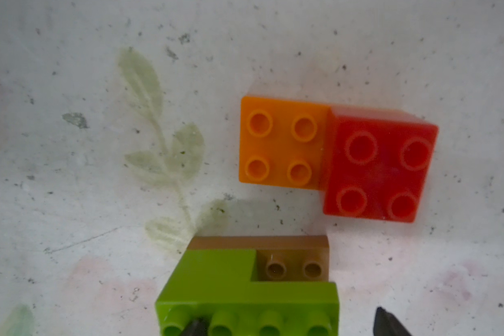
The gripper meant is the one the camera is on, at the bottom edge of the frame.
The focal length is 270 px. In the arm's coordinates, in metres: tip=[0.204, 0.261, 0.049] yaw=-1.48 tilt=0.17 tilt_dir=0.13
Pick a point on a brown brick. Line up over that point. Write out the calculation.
Brown brick: pixel (294, 268)
Where the gripper would land: (291, 330)
Gap right in the picture ≈ 0.002 m
Gap up in the picture ≈ 0.006 m
Picture right, in the arm's axes = (cos(yaw), sin(yaw)) = (cos(-1.48), sin(-1.48)) = (0.091, -0.996)
Picture up, in the arm's axes = (-sin(yaw), cos(yaw)) = (0.996, 0.091)
Move = gap right × picture right + gap up × picture up = 0.002 × (0.091, -0.996) + 0.006 × (0.996, 0.091) = (0.006, -0.001) m
Goal = tip + move = (0.204, 0.261) + (0.006, -0.001) = (0.210, 0.260) m
Length of the move = √(0.006² + (-0.001)²) = 0.006 m
Lined up before the move (within 0.02 m)? 0.006 < 0.02, so yes
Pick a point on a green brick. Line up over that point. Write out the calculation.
Green brick: pixel (249, 315)
Where the gripper would land: (291, 330)
Gap right in the picture ≈ -0.013 m
Gap up in the picture ≈ 0.007 m
Picture right, in the arm's axes = (cos(yaw), sin(yaw)) = (cos(-1.48), sin(-1.48)) = (0.091, -0.996)
Picture up, in the arm's axes = (-sin(yaw), cos(yaw)) = (0.996, 0.091)
Move = gap right × picture right + gap up × picture up = -0.013 × (0.091, -0.996) + 0.007 × (0.996, 0.091) = (0.006, 0.014) m
Goal = tip + move = (0.204, 0.261) + (0.006, 0.014) = (0.210, 0.275) m
Length of the move = √(0.006² + 0.014²) = 0.015 m
Lined up before the move (within 0.02 m)? 0.015 < 0.02, so yes
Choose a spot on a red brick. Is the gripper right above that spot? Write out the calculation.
Red brick: pixel (380, 164)
Where the gripper would land: (291, 330)
Gap right in the picture ≈ 0.027 m
Gap up in the picture ≈ 0.055 m
Picture right, in the arm's axes = (cos(yaw), sin(yaw)) = (cos(-1.48), sin(-1.48)) = (0.091, -0.996)
Picture up, in the arm's axes = (-sin(yaw), cos(yaw)) = (0.996, 0.091)
Move = gap right × picture right + gap up × picture up = 0.027 × (0.091, -0.996) + 0.055 × (0.996, 0.091) = (0.057, -0.022) m
Goal = tip + move = (0.204, 0.261) + (0.057, -0.022) = (0.261, 0.239) m
Length of the move = √(0.057² + (-0.022)²) = 0.061 m
Lined up (within 0.02 m)? 0.061 ≥ 0.02, so no
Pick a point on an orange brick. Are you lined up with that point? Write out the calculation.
Orange brick: pixel (281, 143)
Where the gripper would land: (291, 330)
Gap right in the picture ≈ -0.004 m
Gap up in the picture ≈ 0.058 m
Picture right, in the arm's axes = (cos(yaw), sin(yaw)) = (cos(-1.48), sin(-1.48)) = (0.091, -0.996)
Picture up, in the arm's axes = (-sin(yaw), cos(yaw)) = (0.996, 0.091)
Move = gap right × picture right + gap up × picture up = -0.004 × (0.091, -0.996) + 0.058 × (0.996, 0.091) = (0.057, 0.009) m
Goal = tip + move = (0.204, 0.261) + (0.057, 0.009) = (0.261, 0.270) m
Length of the move = √(0.057² + 0.009²) = 0.058 m
Lined up (within 0.02 m)? 0.058 ≥ 0.02, so no
